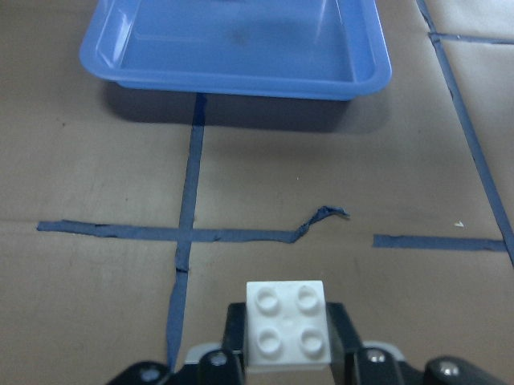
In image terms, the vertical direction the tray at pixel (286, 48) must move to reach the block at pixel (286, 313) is down.
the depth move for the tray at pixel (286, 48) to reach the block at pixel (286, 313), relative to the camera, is closer
